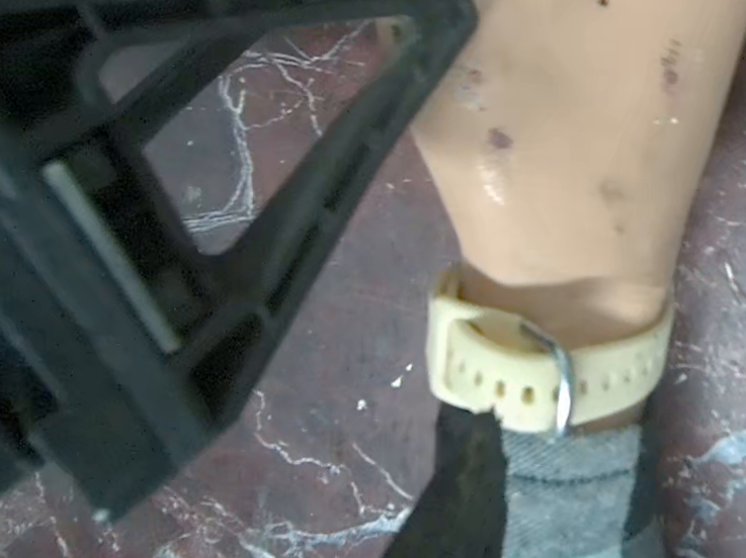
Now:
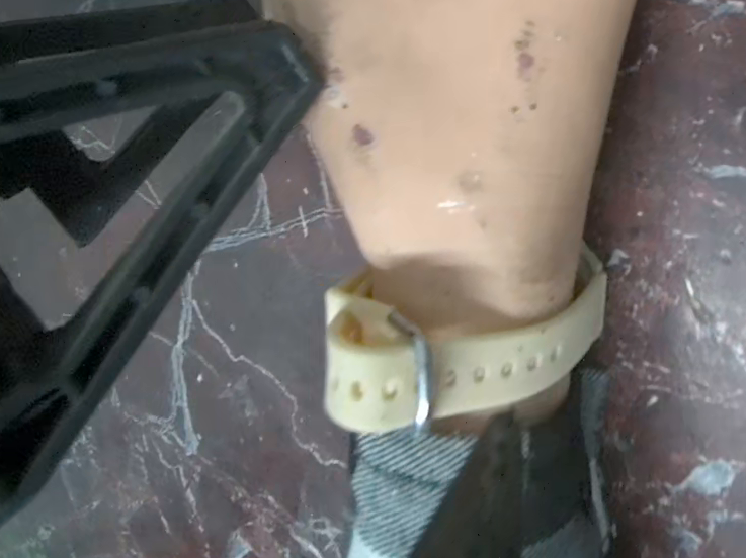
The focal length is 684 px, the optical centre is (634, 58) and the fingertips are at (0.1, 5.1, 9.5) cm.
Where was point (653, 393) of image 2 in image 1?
[683, 371]
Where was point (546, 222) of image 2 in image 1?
[670, 228]
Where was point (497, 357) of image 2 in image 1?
[620, 364]
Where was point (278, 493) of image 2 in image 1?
[229, 499]
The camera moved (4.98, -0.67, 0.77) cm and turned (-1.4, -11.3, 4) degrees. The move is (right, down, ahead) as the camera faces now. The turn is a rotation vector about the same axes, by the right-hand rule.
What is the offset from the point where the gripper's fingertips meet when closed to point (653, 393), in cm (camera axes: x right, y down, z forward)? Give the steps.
Match in image 1: (683, 371)
Lens distortion: small
Corrected for the turn = (683, 371) rotated by (1.4, 11.3, -4) degrees = (843, 353)
Disparity in x = 843 - 653 = 190 px
Pixels from centre = 843 - 634 = 209 px
Depth = (focal length × move right - pixels from centre × move ahead) / disparity = (684 × 4.98 - 209 × 0.77) / 190 = (3406.32 - 160.93) / 190 = 3245.39 / 190 = 17.1 cm
Right of the camera ≈ 0.5 cm
Down from the camera ≈ 7.8 cm
Offset = (right, down, depth) - fingertips = (0.5, 7.8, 17.1) - (0.1, 5.1, 9.5) = (0.4, 2.7, 7.6) cm
Would closing now pinch that exact spot? no
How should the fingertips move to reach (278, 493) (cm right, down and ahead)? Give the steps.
Match in image 1: (229, 499)
Lens distortion: small
Corrected for the turn = (229, 499) rotated by (1.4, 11.3, -4) degrees = (425, 460)
Disparity in x = 425 - 278 = 147 px
Pixels from centre = 425 - 634 = -209 px
Depth = (focal length × move right - pixels from centre × move ahead) / disparity = (684 × 4.98 - (-209) × 0.77) / 147 = (3406.32 - (-160.93)) / 147 = 3567.25 / 147 = 24.3 cm
Right of the camera ≈ -12.7 cm
Down from the camera ≈ 14.5 cm
Offset = (right, down, depth) - fingertips = (-12.7, 14.5, 24.3) - (0.1, 5.1, 9.5) = (-12.8, 9.4, 14.8) cm
Would closing now pinch that exact spot? no
